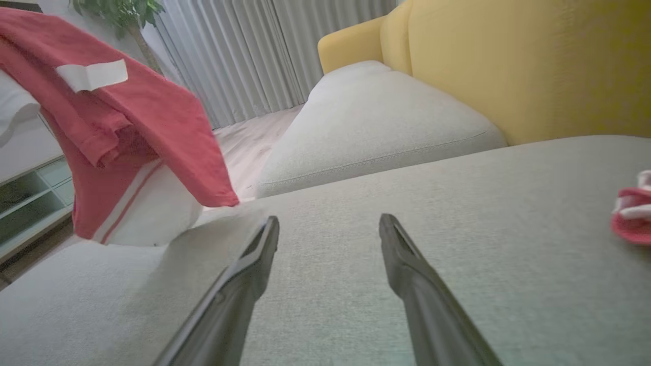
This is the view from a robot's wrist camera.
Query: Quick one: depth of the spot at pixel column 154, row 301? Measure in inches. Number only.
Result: 9.6
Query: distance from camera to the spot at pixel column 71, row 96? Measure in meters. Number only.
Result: 0.207
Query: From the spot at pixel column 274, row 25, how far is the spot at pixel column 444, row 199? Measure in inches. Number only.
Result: 144.4
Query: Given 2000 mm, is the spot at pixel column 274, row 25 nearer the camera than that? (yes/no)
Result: No.
